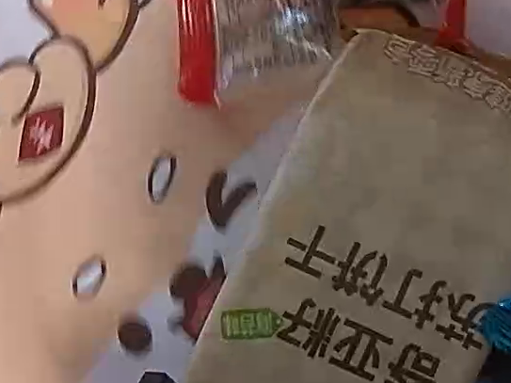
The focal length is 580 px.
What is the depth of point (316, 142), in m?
0.12
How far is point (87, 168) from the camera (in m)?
0.14
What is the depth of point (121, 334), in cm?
13.6
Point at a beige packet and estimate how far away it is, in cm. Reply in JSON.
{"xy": [404, 214], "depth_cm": 11.5}
